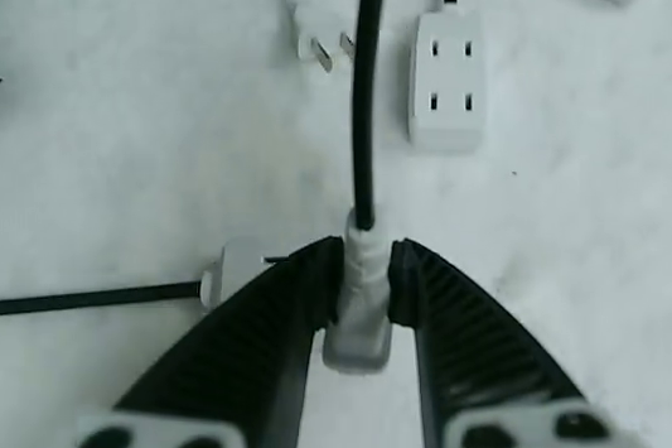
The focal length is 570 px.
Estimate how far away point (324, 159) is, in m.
0.22
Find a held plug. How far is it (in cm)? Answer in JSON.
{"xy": [357, 304], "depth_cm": 12.5}
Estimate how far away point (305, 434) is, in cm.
17.9
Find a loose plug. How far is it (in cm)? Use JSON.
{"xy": [320, 38], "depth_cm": 22.9}
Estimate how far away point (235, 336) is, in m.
0.10
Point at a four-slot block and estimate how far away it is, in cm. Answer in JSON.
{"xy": [446, 76], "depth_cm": 21.3}
